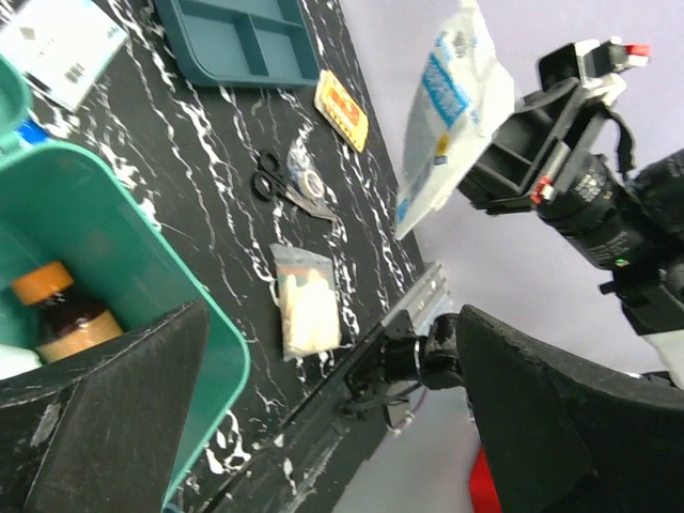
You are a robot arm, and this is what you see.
**Question:** Need the left-right offset of the brown bottle wrt the fingertips. Measure in m. A rough figure will do.
**Answer:** Left by 0.15 meters

**Question:** What's the lateral misalignment of the white pouch located at (464, 100) relative to the jaws in m? A rough figure will do.
**Answer:** Right by 0.06 meters

**Question:** fingertips to the brown bottle, forward component along the gripper's axis only in m? A rough figure will do.
**Answer:** Around 0.05 meters

